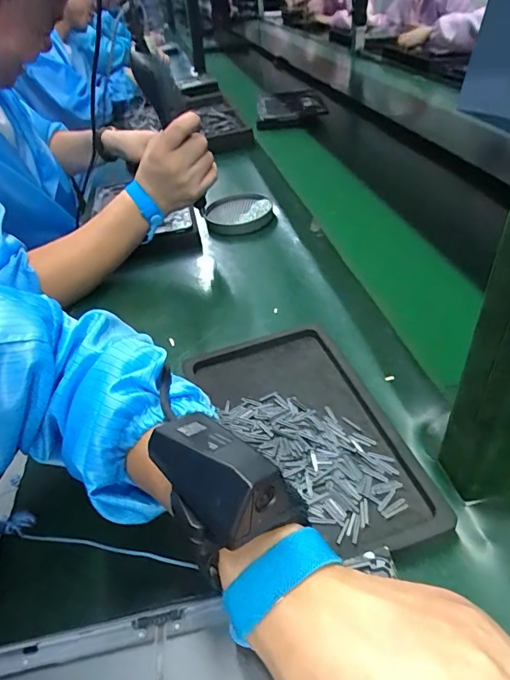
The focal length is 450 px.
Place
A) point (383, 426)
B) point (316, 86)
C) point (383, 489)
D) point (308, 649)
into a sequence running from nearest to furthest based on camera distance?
point (308, 649) < point (383, 489) < point (383, 426) < point (316, 86)

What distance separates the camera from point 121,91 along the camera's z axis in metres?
1.363

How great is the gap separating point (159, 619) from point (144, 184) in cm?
51.8

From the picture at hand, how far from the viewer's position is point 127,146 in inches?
35.70

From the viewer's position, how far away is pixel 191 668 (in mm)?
220

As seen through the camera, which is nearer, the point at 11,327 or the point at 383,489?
the point at 11,327

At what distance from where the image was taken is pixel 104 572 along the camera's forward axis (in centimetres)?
33.4

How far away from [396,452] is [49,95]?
1343 millimetres

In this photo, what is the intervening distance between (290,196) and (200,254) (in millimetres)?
216

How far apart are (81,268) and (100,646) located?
1.727 ft

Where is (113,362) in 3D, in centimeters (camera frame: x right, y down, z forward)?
(-8.6, 1.4, 27.0)

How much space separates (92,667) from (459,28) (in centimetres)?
175.4

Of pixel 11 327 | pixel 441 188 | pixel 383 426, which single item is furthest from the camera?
pixel 441 188

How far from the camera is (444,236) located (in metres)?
0.924

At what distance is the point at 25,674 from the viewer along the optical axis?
22.9 cm

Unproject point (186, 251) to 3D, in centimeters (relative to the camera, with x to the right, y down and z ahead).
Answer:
(-10.5, -13.5, 68.0)

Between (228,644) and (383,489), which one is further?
(383,489)

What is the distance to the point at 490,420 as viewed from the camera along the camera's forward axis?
28.3 centimetres

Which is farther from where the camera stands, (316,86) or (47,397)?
(316,86)

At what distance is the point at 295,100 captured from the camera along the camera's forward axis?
119.7 centimetres

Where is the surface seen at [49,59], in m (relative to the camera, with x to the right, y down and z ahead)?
(-0.570, -0.779, 1.238)

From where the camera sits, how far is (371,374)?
1.477 ft

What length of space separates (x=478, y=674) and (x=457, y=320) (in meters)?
0.446
